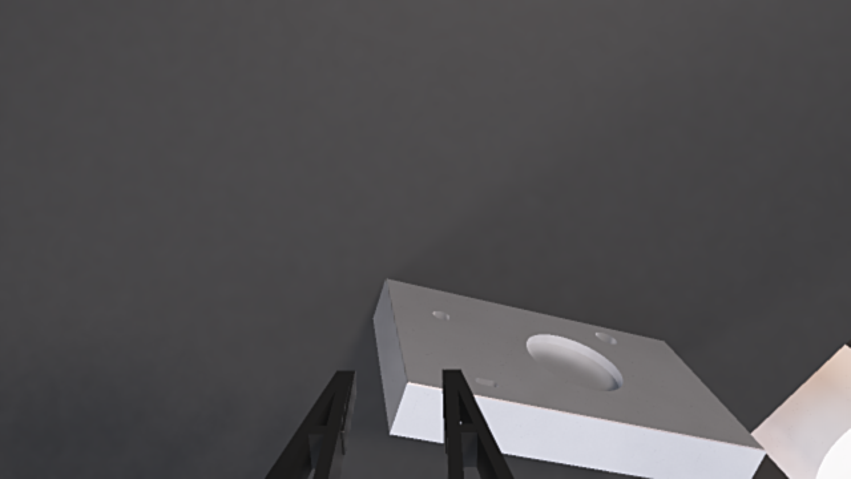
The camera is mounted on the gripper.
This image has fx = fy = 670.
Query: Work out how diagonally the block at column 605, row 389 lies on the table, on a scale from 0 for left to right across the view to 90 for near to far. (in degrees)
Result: 17
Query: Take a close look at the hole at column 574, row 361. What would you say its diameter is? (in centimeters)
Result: 4.5
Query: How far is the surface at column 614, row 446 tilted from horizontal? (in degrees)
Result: 0
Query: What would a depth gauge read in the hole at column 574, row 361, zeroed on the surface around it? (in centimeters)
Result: 0.4
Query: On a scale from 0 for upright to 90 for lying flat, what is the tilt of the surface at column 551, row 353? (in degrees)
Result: 0
